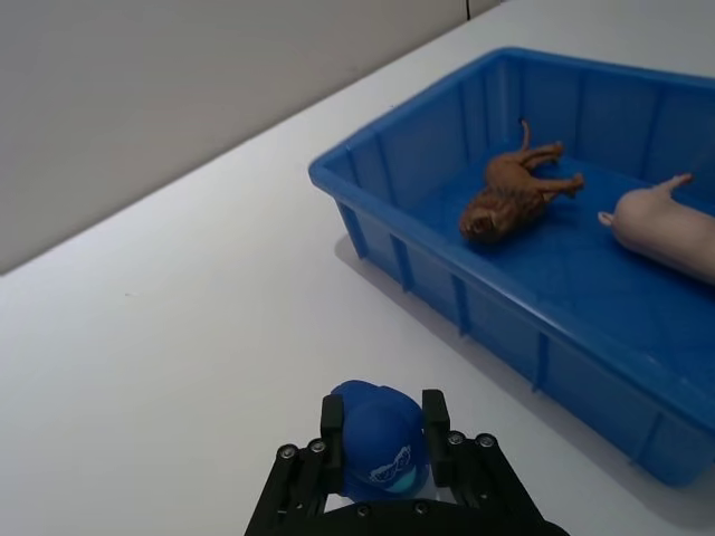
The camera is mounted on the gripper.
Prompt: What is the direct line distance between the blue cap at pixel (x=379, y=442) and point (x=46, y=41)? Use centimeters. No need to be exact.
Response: The vector from the blue cap at pixel (x=379, y=442) to point (x=46, y=41) has a length of 41 cm.

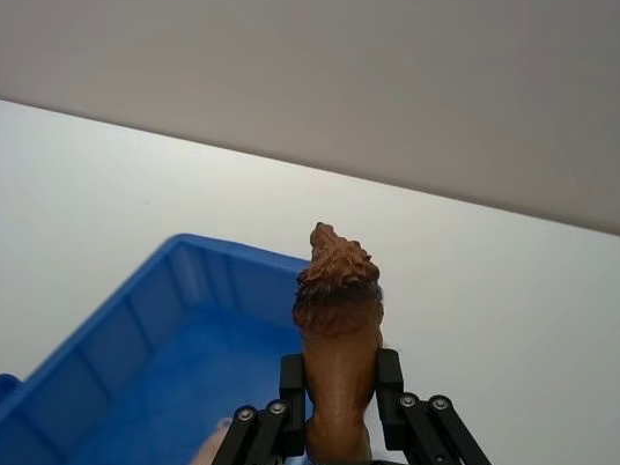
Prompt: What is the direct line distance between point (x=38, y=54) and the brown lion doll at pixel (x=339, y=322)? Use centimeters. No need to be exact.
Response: The vector from point (x=38, y=54) to the brown lion doll at pixel (x=339, y=322) has a length of 74 cm.

